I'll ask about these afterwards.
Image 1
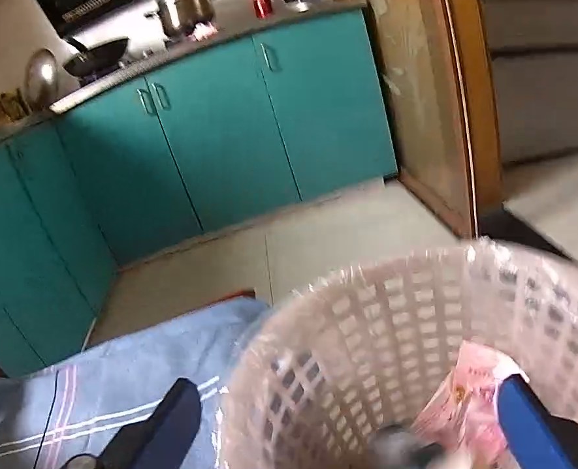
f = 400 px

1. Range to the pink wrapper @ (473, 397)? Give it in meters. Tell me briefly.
The z-distance from the camera to the pink wrapper @ (473, 397) is 0.29m.
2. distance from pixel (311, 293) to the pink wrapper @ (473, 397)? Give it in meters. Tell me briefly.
The actual distance between pixel (311, 293) and the pink wrapper @ (473, 397) is close to 0.16m.
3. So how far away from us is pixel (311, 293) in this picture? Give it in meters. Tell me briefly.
In camera coordinates, pixel (311, 293) has a depth of 0.31m.
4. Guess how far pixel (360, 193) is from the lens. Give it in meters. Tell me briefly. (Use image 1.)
Seen from the camera, pixel (360, 193) lies at a depth of 1.65m.
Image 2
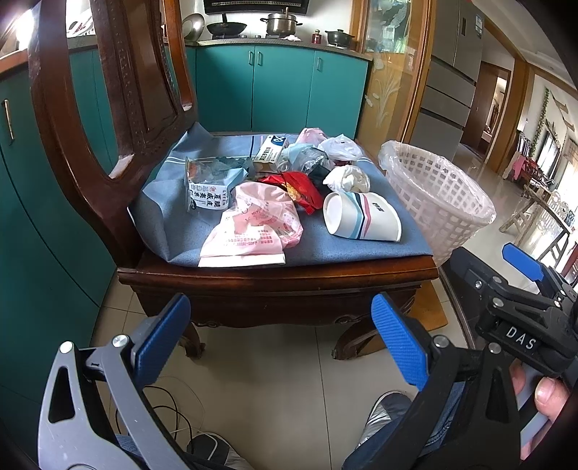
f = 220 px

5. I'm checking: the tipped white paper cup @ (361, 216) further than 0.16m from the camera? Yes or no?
yes
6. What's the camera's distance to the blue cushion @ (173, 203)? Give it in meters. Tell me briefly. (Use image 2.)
Seen from the camera, the blue cushion @ (173, 203) lies at a depth of 0.31m.
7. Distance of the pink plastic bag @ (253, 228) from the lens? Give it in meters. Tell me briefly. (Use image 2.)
In camera coordinates, the pink plastic bag @ (253, 228) has a depth of 0.19m.
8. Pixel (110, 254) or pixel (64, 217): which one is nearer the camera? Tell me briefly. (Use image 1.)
Between pixel (110, 254) and pixel (64, 217), the one that comes first in depth is pixel (64, 217).
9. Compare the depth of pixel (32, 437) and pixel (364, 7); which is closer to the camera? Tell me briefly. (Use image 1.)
Pixel (32, 437) and pixel (364, 7) differ in depth, and the closer of them is pixel (32, 437).
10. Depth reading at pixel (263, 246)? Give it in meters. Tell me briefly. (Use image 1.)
The range from the camera to pixel (263, 246) is 1.50m.
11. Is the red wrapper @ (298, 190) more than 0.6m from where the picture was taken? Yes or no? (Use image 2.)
no
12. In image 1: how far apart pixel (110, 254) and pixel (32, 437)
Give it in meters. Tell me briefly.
As the crow flies, pixel (110, 254) to pixel (32, 437) is 1.36m.
